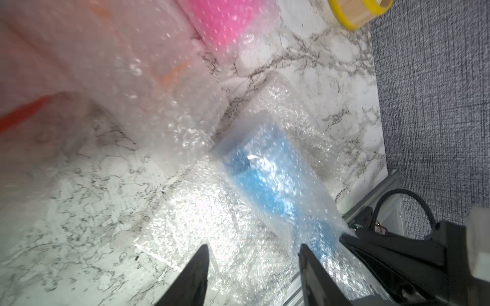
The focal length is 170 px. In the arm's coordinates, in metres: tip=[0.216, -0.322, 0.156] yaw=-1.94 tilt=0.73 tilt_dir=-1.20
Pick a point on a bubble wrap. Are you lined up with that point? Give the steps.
Bubble wrap: pixel (230, 22)
Spot straight below the gripper: (189, 199)
Offset right in the picture ≈ 0.027 m
Offset up in the picture ≈ 0.177 m
Picture right, in the arm's axes = (cos(yaw), sin(yaw)) = (cos(-1.94), sin(-1.94)) = (-0.361, -0.933)
Picture up, in the arm's axes = (-sin(yaw), cos(yaw)) = (0.933, -0.361)
Move = offset right × picture right + offset up × picture up = 0.027 × (-0.361, -0.933) + 0.177 × (0.933, -0.361) = (0.155, -0.089) m
Goal = tip + move = (0.216, -0.322) + (0.155, -0.089) = (0.371, -0.411) m
Length of the move = √(0.155² + (-0.089)²) = 0.179 m
Lined up (within 0.02 m)? 0.179 ≥ 0.02, so no
